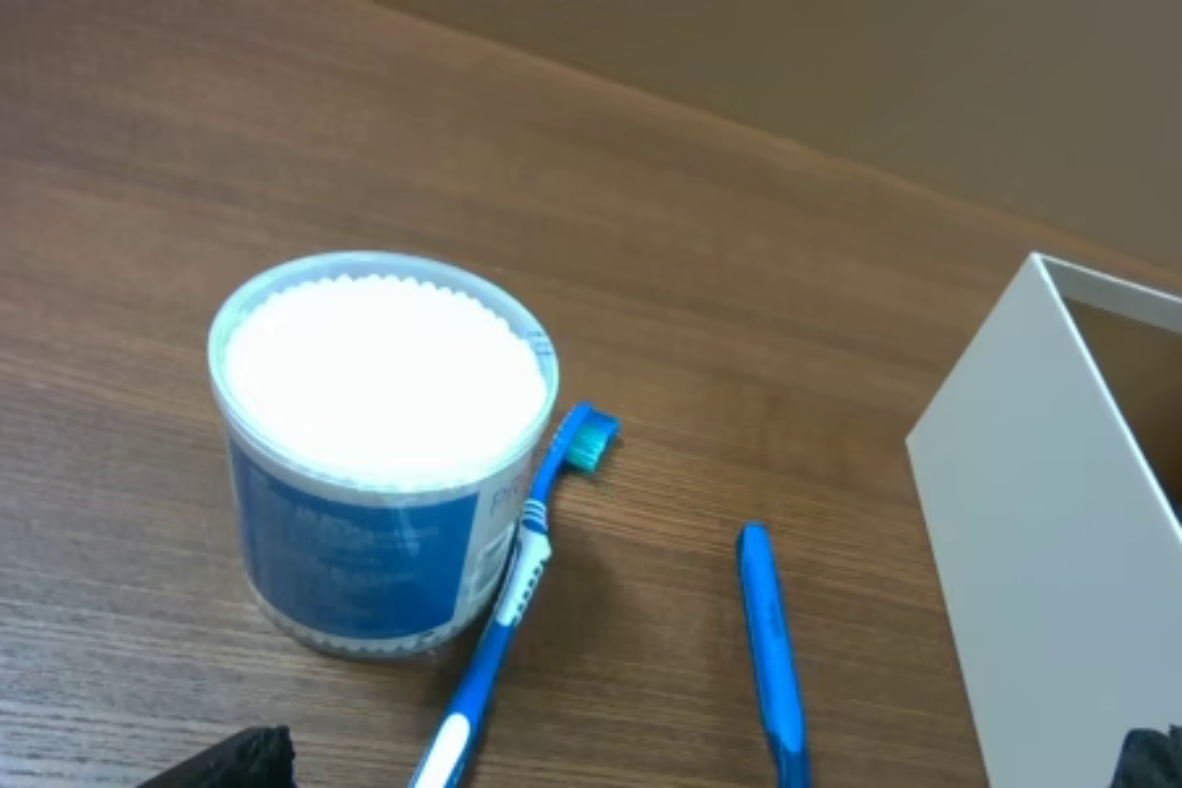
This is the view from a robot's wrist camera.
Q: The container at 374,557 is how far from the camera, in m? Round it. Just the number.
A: 0.20
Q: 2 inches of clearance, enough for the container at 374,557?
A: no
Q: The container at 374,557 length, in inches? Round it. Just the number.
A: 4
